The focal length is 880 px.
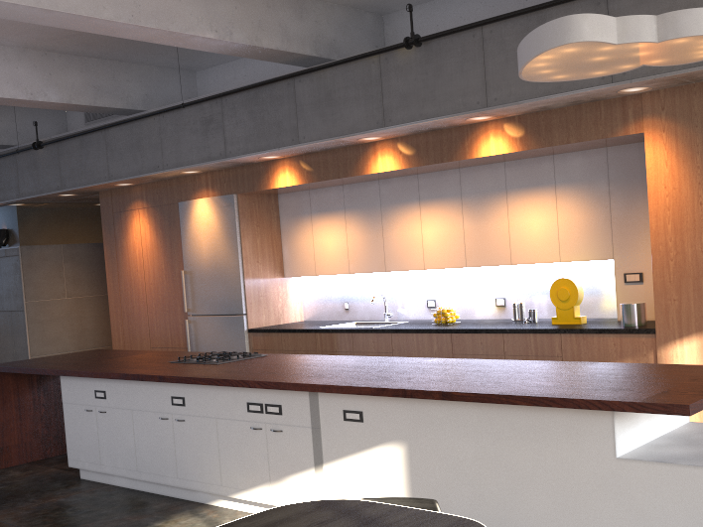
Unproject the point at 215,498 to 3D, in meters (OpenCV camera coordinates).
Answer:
(-0.97, 1.69, 6.34)

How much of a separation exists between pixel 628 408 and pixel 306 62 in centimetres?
501

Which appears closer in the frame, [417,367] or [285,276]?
[417,367]

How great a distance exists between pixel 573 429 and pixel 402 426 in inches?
43.9

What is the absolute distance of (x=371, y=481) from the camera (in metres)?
5.20

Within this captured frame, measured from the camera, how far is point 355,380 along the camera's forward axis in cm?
531

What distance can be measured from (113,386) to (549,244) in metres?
3.71

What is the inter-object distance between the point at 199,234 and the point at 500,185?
11.6 ft

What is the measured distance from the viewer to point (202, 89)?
10360mm

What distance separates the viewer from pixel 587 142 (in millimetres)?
6497

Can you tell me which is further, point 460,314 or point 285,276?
point 285,276

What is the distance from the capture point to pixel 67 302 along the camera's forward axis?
11762 millimetres

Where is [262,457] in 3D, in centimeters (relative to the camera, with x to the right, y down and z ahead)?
(-59, 129, 587)

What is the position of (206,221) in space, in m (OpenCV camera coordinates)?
(-1.53, -0.44, 9.45)

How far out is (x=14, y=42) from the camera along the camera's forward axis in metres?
8.70

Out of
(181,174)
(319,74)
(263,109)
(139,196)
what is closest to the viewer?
(319,74)

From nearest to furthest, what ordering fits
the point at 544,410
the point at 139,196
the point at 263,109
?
the point at 544,410
the point at 263,109
the point at 139,196

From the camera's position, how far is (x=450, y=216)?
799 cm

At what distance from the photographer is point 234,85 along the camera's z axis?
32.7 ft

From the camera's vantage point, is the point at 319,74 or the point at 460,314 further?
the point at 460,314

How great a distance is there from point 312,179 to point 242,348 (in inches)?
78.8

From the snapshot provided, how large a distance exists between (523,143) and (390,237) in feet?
6.81

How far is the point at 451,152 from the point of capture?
7275mm
